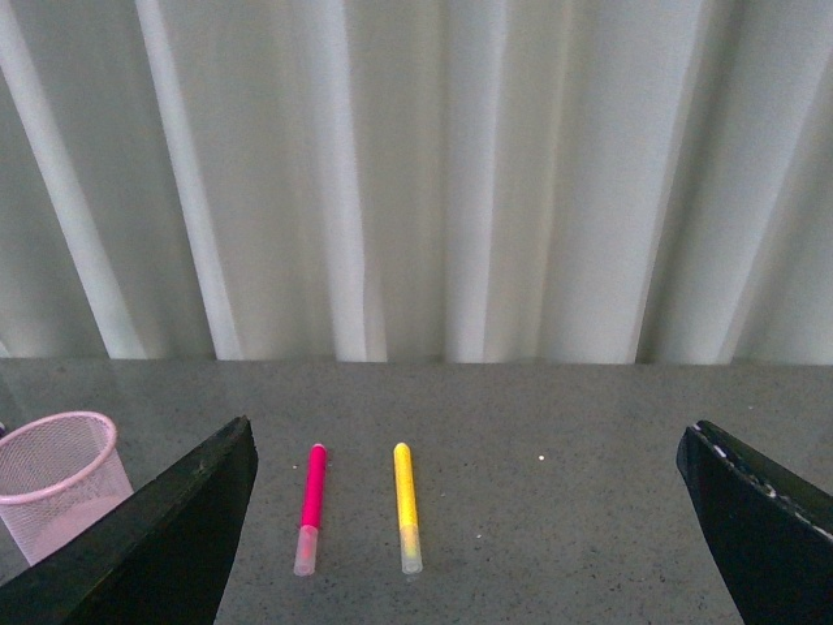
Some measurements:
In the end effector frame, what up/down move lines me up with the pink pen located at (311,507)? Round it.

In the wrist camera image, the vertical offset of the pink pen located at (311,507) from the gripper's pointing line is 28 centimeters down.

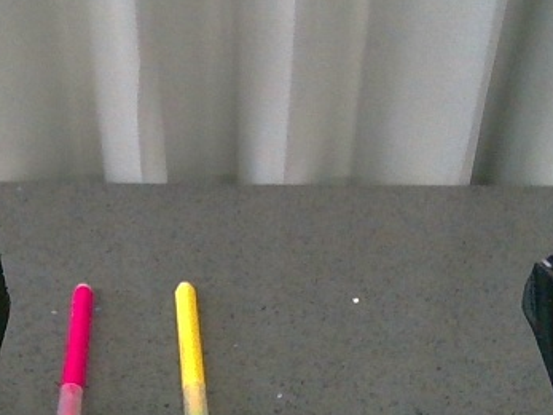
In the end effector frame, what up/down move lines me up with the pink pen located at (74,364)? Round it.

In the wrist camera image, the vertical offset of the pink pen located at (74,364) from the gripper's pointing line is 28 centimeters down.

